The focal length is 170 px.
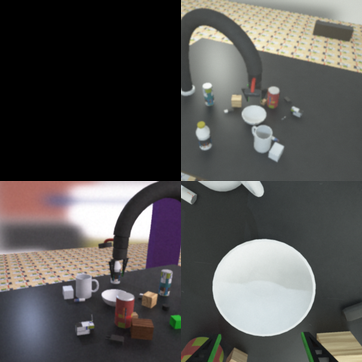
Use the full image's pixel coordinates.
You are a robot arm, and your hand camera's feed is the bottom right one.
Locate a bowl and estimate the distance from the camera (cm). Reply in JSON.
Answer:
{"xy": [264, 287], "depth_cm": 26.3}

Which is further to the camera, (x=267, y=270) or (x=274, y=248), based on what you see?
(x=267, y=270)

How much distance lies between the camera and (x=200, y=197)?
234 millimetres

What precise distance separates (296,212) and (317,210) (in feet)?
0.10

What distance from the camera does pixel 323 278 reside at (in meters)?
0.27

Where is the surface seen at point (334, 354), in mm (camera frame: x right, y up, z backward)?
(87, -113, -242)

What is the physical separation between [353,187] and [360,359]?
23.2 centimetres

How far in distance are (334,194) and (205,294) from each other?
236 millimetres

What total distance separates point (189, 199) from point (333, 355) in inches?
11.05

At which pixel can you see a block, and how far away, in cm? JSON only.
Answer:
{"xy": [343, 346], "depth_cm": 25.4}

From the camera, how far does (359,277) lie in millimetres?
266

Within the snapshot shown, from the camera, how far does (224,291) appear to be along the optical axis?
242mm

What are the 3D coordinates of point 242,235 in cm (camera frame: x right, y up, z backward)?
(-4.1, 5.2, -24.7)

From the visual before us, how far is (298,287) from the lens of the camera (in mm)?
251

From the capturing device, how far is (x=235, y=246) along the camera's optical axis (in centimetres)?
25.1

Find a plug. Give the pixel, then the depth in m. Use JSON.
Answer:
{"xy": [360, 310], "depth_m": 0.265}

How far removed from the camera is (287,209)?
0.24 m

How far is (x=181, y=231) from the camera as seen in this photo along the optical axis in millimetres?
245
